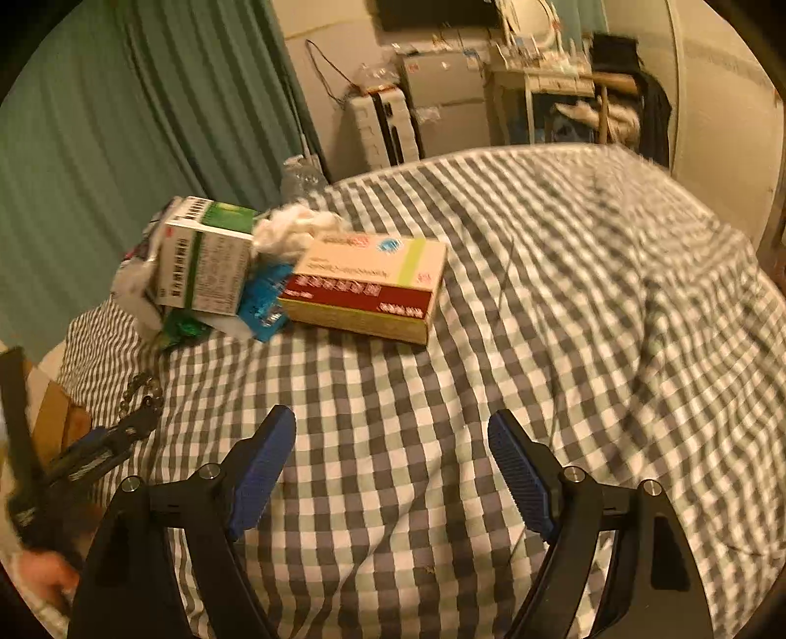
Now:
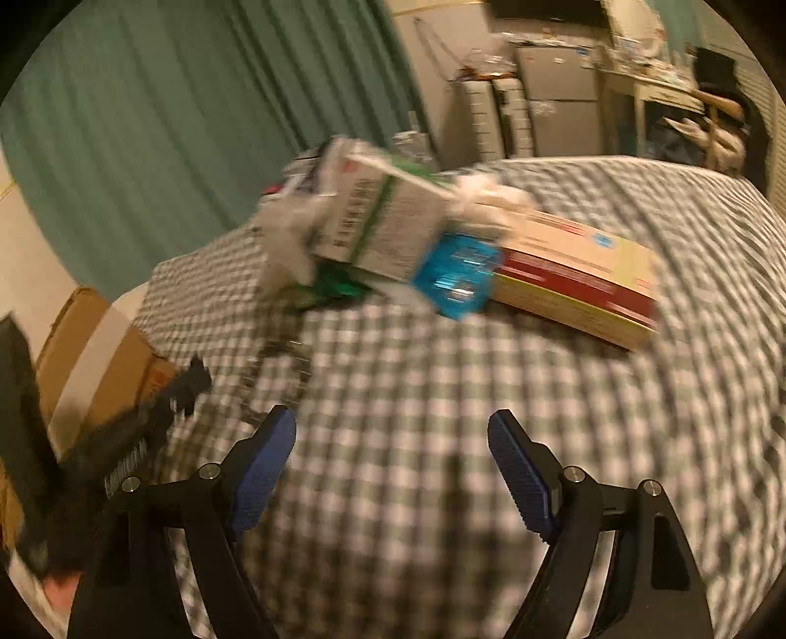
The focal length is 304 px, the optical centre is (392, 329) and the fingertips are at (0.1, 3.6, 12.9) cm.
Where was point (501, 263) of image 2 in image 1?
[286, 287]
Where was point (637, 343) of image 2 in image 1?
[426, 336]
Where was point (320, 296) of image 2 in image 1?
[174, 338]
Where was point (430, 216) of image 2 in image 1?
[236, 257]
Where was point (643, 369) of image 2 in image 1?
[437, 359]
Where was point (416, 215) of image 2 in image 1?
[225, 259]
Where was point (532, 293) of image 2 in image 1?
[312, 309]
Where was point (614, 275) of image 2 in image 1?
[391, 277]
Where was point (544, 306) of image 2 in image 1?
[327, 318]
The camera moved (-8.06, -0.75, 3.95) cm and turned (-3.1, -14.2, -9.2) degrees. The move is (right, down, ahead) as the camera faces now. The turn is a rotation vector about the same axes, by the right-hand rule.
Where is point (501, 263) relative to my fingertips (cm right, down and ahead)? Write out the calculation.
In image 1: (286, 287)
Lens distortion: too large to triangulate
Estimated depth: about 16.9 cm
Right of the camera: about 6.5 cm
Down from the camera: about -4.0 cm
From the fingertips = (right, down, depth) - fingertips = (6.5, -4.0, 16.9) - (0.1, 3.6, 12.9) = (6.4, -7.6, 4.0) cm
Between the fingers? no
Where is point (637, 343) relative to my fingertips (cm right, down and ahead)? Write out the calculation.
In image 1: (426, 336)
Lens distortion: too large to triangulate
Estimated depth: about 13.3 cm
Right of the camera: about 14.2 cm
Down from the camera: about 0.8 cm
From the fingertips = (right, down, depth) - fingertips = (14.2, 0.8, 13.3) - (0.1, 3.6, 12.9) = (14.1, -2.8, 0.4) cm
Between the fingers? no
